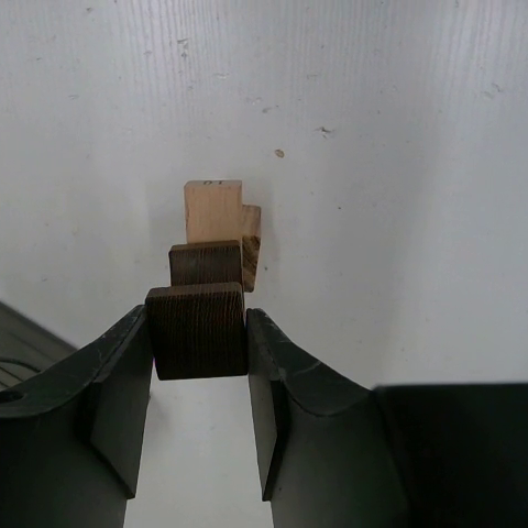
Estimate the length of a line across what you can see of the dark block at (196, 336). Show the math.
Actual size ~ 3.0 cm
Edges: (193, 285), (199, 377)
Size in the image = sqrt((199 - 193)**2 + (377 - 285)**2) = 92 px
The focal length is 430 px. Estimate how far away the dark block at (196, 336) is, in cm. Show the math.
Distance from the camera = focal length * actual size / size in the image = 430 * 3.0 / 92 = 14.0 cm
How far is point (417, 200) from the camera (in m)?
0.245
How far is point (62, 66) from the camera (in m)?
0.235
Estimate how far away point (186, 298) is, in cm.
13.2
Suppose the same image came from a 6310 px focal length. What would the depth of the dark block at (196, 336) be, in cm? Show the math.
Distance from the camera = focal length * actual size / size in the image = 6310 * 3.0 / 92 = 205.8 cm
